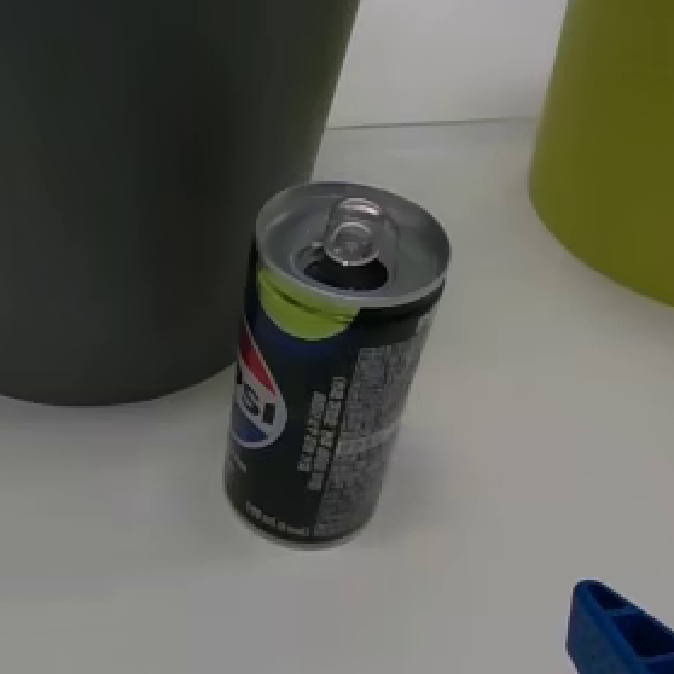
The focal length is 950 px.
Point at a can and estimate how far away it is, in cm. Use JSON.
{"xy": [332, 394], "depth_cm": 25.4}
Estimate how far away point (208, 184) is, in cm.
28.3
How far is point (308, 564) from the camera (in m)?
0.298
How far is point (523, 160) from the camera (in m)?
0.482
